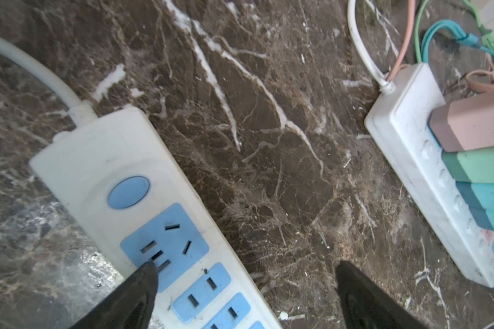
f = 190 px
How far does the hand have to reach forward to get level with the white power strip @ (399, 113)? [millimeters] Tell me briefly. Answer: Something like 108 mm.
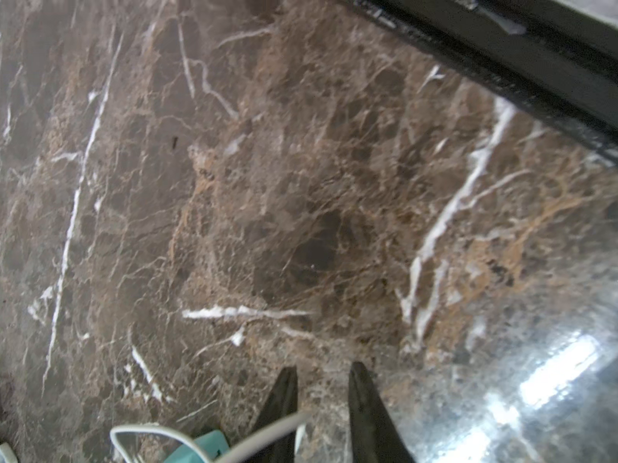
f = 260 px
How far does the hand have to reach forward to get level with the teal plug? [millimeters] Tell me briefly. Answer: Something like 19 mm.
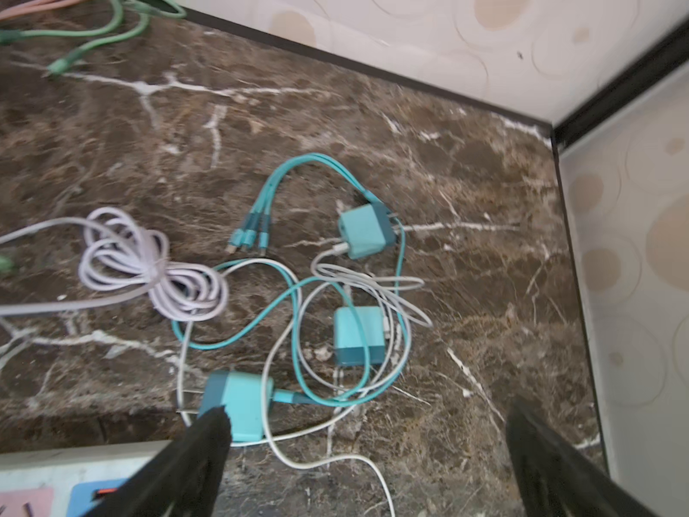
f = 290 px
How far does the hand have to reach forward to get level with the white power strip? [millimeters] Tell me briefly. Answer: Something like 30 mm.
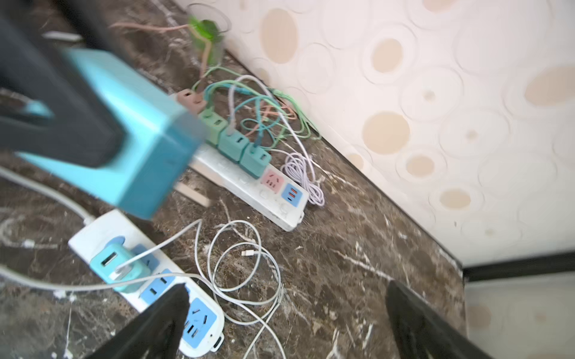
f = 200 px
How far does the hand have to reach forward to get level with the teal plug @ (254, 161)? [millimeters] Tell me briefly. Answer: Something like 227 mm.
